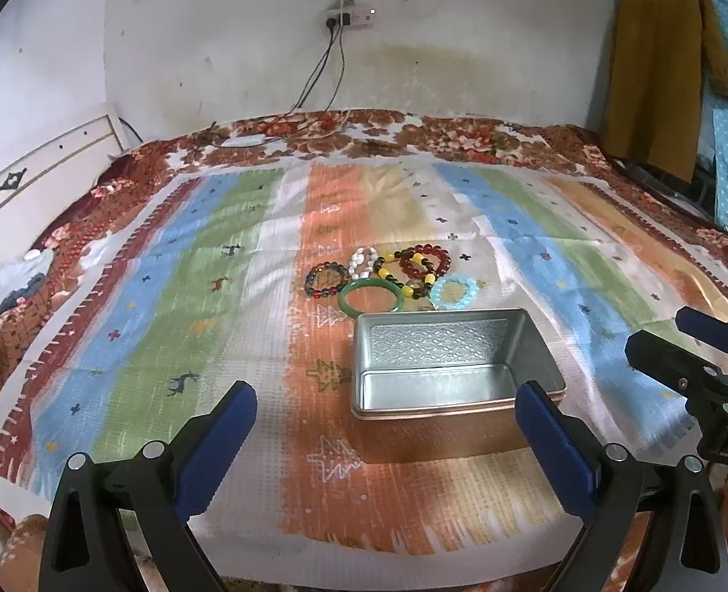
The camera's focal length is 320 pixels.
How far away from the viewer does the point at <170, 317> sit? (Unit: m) 0.334
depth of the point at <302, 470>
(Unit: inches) 8.1
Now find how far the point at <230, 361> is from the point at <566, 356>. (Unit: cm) 33.4
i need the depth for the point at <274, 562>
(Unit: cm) 13.4
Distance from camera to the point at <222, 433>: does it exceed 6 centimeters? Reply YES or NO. YES
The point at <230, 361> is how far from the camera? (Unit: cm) 28.4
